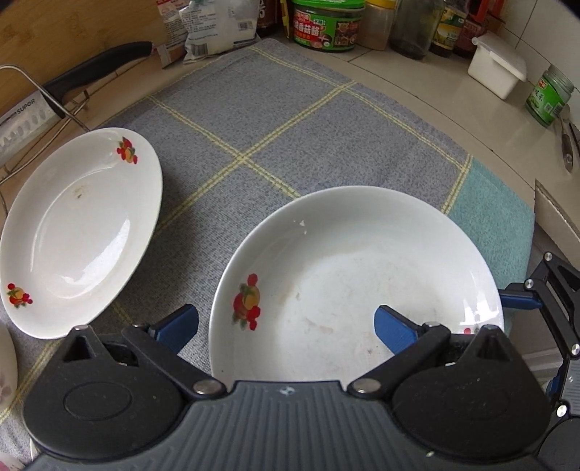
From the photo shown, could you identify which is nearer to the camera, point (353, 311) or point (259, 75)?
point (353, 311)

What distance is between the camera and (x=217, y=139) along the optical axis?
22.0 centimetres

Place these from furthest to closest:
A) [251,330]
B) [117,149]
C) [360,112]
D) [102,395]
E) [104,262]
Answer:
[360,112] > [117,149] > [104,262] > [251,330] > [102,395]

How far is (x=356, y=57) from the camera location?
0.30 meters

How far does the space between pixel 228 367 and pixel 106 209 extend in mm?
158

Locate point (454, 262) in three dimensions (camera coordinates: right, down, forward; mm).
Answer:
(113, 13, 156)

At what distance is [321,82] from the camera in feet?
0.85

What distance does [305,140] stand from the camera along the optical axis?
221 millimetres

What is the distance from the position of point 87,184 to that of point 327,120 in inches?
9.07

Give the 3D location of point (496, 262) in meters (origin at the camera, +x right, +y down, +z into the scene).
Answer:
(0.179, 0.017, 0.181)

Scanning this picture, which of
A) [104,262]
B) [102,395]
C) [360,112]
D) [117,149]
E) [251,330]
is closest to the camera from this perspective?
[102,395]

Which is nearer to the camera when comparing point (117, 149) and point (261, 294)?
point (261, 294)

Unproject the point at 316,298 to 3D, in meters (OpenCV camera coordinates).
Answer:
(0.018, 0.034, 0.161)

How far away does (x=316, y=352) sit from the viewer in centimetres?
14.8

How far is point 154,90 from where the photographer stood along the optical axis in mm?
258

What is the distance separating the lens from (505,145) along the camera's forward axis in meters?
0.25

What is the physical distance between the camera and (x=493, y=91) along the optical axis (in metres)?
0.31

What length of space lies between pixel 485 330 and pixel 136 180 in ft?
0.77

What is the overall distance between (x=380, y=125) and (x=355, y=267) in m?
0.15

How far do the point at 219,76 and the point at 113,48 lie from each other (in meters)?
0.13

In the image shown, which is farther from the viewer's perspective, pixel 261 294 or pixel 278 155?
pixel 278 155

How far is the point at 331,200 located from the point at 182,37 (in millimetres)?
315

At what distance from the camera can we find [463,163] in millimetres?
222
